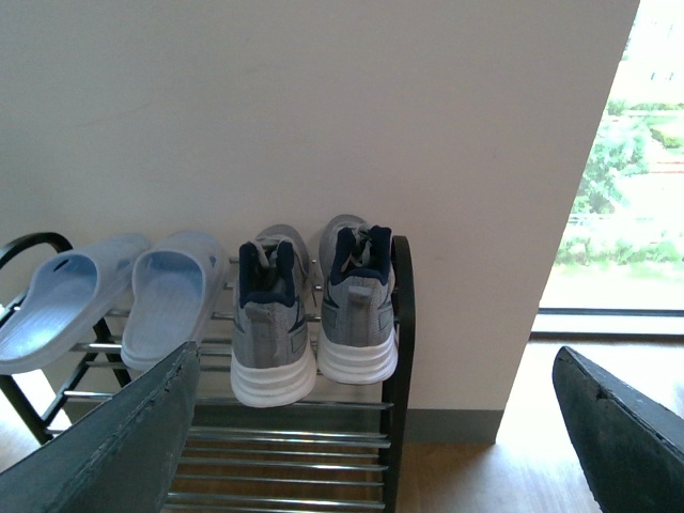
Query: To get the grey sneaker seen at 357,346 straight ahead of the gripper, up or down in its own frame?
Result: down
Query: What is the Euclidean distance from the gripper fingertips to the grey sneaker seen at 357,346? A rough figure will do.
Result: ~31 centimetres
